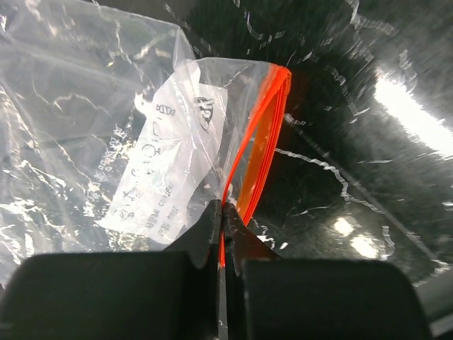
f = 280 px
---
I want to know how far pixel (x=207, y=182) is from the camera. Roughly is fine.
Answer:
Around 17 cm
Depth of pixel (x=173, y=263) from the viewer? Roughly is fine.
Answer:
Around 3 cm
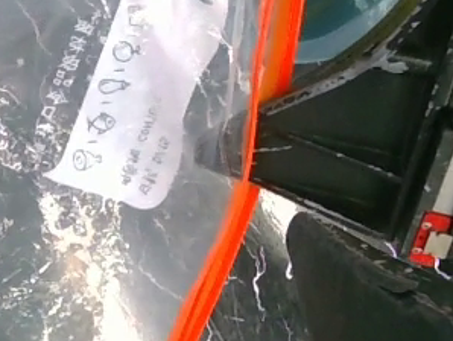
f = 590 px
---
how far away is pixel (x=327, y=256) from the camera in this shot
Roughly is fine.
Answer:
Around 13 cm
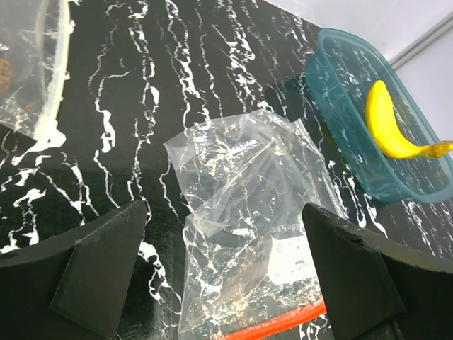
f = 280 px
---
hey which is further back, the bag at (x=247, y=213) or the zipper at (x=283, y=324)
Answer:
The bag
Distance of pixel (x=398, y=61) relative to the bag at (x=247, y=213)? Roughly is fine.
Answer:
Around 86 cm
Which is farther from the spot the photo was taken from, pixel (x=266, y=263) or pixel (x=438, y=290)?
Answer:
Pixel (x=266, y=263)
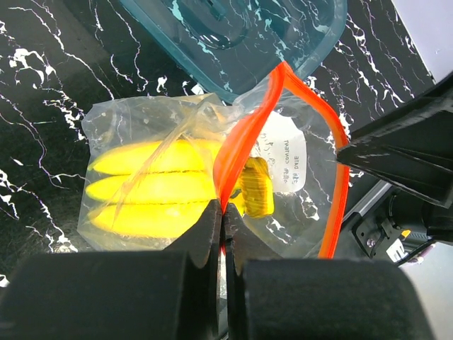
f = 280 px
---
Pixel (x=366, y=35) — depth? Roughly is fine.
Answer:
Around 48 cm
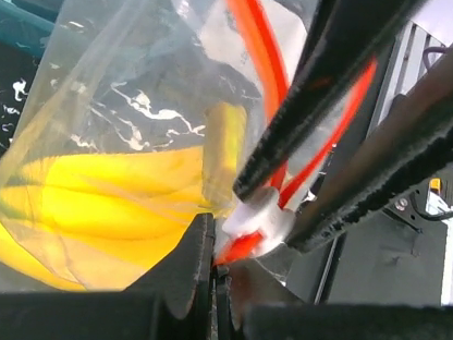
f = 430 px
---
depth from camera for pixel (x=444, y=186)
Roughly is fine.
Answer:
Around 53 cm
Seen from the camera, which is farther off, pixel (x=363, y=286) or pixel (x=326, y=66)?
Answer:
Pixel (x=363, y=286)
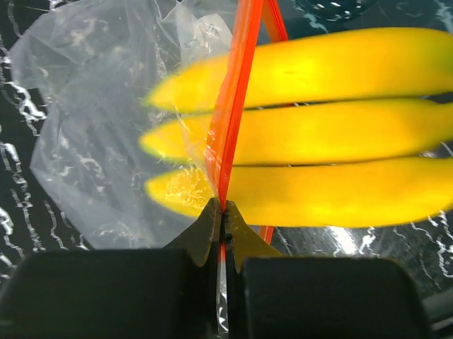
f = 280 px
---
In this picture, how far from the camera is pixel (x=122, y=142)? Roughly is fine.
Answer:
Around 31 cm
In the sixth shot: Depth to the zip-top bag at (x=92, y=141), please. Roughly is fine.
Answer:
Around 32 cm
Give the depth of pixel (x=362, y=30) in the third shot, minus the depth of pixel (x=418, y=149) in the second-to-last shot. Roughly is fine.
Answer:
69 cm
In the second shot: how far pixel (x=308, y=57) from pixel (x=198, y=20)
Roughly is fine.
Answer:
Around 14 cm
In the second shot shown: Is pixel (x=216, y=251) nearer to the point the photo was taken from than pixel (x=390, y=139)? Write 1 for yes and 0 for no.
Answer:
0
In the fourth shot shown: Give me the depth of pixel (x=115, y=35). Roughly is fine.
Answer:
Around 34 cm
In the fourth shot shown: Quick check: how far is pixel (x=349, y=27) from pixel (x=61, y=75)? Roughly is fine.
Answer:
Around 45 cm
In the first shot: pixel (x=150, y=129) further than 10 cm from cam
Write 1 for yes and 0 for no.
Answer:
1
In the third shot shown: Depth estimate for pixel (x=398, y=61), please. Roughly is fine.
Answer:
Around 88 cm
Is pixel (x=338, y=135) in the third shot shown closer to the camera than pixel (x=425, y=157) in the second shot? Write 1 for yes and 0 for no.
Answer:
0
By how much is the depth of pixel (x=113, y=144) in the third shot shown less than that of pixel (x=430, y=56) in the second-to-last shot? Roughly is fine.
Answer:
40 cm
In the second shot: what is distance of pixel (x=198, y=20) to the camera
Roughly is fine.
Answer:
Around 24 cm
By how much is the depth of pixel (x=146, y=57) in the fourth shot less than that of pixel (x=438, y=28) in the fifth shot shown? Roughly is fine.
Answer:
37 cm
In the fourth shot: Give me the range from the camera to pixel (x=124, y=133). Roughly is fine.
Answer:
Around 32 cm
